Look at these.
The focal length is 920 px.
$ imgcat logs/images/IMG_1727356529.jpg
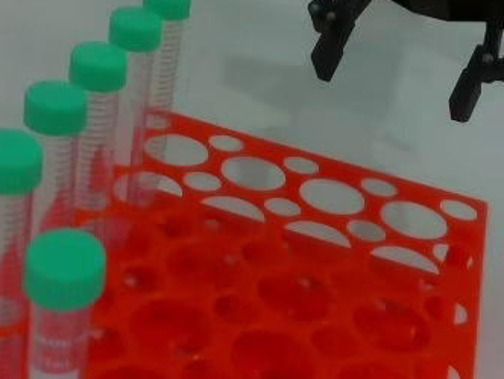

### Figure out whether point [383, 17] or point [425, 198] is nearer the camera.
point [425, 198]

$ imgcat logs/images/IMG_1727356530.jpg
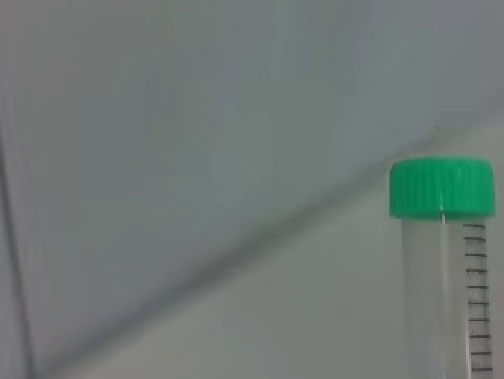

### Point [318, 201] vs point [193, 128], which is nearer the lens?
point [193, 128]

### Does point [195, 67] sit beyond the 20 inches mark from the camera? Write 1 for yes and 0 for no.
0

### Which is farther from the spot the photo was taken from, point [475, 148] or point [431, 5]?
point [475, 148]

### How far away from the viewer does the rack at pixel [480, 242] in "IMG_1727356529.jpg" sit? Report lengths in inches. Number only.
15.1

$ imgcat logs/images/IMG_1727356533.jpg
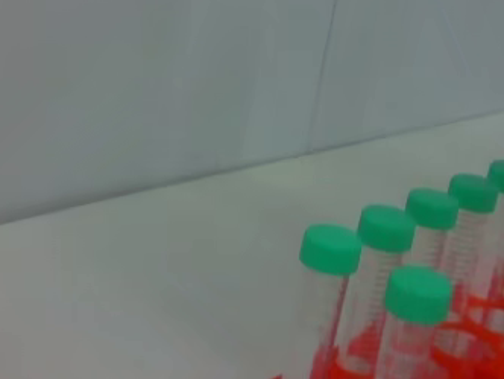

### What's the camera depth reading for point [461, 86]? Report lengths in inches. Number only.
35.5

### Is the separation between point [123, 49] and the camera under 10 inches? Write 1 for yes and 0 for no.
0

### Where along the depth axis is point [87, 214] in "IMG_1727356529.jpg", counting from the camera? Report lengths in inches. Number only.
14.1

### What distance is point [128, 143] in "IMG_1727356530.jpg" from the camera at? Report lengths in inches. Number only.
17.0

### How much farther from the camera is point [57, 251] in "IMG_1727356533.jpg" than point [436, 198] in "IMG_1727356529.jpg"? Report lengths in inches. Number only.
4.7

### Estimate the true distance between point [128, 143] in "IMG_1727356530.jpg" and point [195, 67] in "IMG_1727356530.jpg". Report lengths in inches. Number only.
1.9

